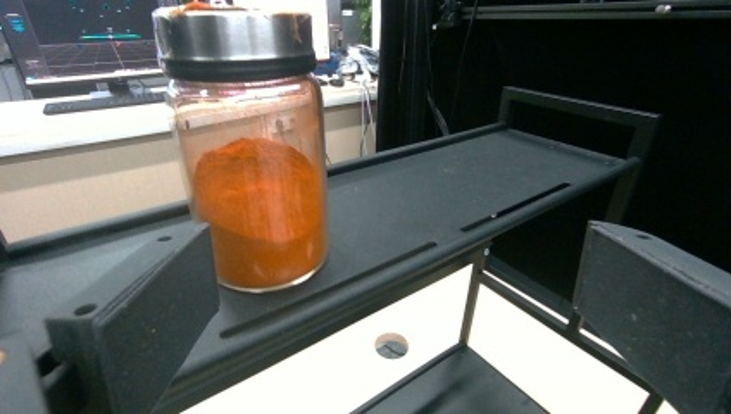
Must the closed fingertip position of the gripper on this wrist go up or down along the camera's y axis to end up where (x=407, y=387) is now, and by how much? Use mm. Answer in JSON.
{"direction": "down", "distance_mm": 214}

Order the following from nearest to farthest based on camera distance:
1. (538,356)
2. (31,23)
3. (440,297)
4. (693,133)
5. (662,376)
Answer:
(662,376), (538,356), (440,297), (693,133), (31,23)

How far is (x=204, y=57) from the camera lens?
0.155 m

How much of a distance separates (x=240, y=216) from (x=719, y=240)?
3.498 feet

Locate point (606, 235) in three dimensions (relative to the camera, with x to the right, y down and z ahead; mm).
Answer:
(55, 7, 84)

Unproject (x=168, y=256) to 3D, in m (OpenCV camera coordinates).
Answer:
(-0.038, 0.010, 0.073)

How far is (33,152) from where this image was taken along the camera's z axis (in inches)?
46.66

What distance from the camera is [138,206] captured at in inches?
56.56

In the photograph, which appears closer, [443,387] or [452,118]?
[443,387]

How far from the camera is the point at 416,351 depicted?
52.6cm

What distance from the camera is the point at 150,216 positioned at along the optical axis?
0.254 meters

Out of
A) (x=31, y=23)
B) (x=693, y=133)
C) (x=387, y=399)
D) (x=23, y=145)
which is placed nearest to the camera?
(x=387, y=399)

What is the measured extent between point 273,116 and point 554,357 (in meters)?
0.521

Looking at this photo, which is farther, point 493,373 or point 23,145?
point 23,145

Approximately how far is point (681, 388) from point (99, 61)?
80.75 inches

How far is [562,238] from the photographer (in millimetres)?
1060

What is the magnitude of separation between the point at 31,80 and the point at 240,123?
1926 mm

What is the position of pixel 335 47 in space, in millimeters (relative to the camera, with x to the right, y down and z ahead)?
(-149, -861, 2017)

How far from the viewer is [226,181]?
172 mm

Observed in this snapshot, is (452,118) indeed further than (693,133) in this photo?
Yes

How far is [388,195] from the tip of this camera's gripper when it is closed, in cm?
16.9

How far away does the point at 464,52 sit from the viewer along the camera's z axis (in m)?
1.239

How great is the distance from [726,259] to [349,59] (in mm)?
1738

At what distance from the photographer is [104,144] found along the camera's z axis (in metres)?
1.292

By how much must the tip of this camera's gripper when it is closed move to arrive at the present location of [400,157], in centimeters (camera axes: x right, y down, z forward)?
(2.5, -5.2, 23.7)

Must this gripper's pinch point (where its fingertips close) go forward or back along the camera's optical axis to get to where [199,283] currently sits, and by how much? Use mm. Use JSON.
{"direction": "back", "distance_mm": 27}
